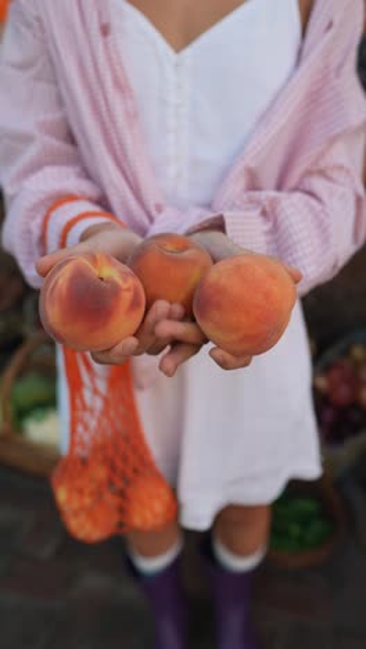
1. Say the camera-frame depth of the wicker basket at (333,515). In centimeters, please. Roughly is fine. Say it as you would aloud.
two hundred twenty-seven centimetres
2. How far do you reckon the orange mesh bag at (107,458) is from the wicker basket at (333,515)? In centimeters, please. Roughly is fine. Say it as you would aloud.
eighty-two centimetres
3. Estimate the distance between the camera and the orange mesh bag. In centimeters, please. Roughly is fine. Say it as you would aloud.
one hundred sixty-two centimetres
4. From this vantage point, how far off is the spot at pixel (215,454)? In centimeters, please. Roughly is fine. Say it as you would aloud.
one hundred sixty-four centimetres
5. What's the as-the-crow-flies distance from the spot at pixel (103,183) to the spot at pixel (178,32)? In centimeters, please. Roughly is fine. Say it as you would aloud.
twenty-four centimetres
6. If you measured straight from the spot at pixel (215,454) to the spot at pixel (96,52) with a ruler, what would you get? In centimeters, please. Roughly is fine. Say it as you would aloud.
sixty-four centimetres
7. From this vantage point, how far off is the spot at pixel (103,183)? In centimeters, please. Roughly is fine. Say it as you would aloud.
one hundred fifty-three centimetres
